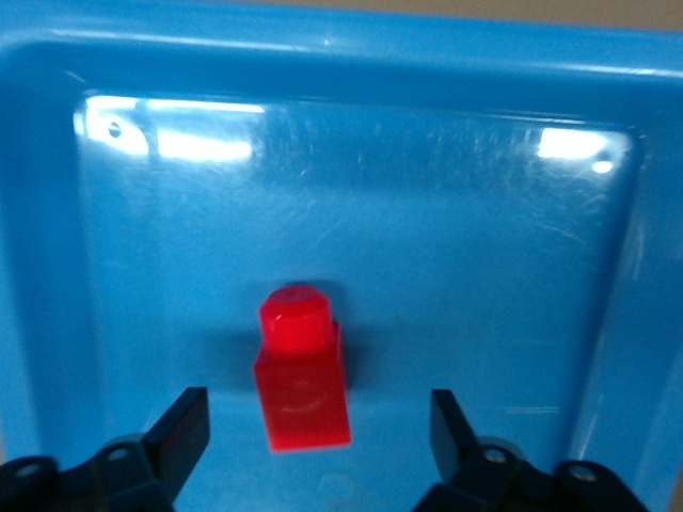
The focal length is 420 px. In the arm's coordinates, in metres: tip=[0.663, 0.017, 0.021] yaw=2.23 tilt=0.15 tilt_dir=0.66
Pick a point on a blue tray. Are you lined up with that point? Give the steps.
Blue tray: pixel (480, 268)
Going straight down, the gripper lands at: (318, 416)
Gap right in the picture ≈ 0.067 m
Gap up in the picture ≈ 0.054 m
Picture right, in the arm's axes = (cos(yaw), sin(yaw)) = (cos(2.23), sin(2.23)) = (-0.612, 0.790)
Picture up, in the arm's axes = (-sin(yaw), cos(yaw)) = (-0.790, -0.612)
Move = gap right × picture right + gap up × picture up = 0.067 × (-0.612, 0.790) + 0.054 × (-0.790, -0.612) = (-0.084, 0.020) m
Target = tip + move = (0.663, 0.017) + (-0.084, 0.020) = (0.579, 0.037) m
Length of the move = √((-0.084)² + 0.020²) = 0.086 m
Lined up (within 0.02 m)? 0.086 ≥ 0.02, so no
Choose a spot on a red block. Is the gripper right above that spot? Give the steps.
Red block: pixel (303, 372)
Going straight down, the gripper lands at: (318, 416)
Gap right in the picture ≈ -0.004 m
Gap up in the picture ≈ 0.024 m
Picture right, in the arm's axes = (cos(yaw), sin(yaw)) = (cos(2.23), sin(2.23)) = (-0.612, 0.790)
Picture up, in the arm's axes = (-sin(yaw), cos(yaw)) = (-0.790, -0.612)
Move = gap right × picture right + gap up × picture up = -0.004 × (-0.612, 0.790) + 0.024 × (-0.790, -0.612) = (-0.017, -0.018) m
Target = tip + move = (0.663, 0.017) + (-0.017, -0.018) = (0.646, -0.001) m
Length of the move = √((-0.017)² + (-0.018)²) = 0.025 m
Lined up (within 0.02 m)? 0.025 ≥ 0.02, so no
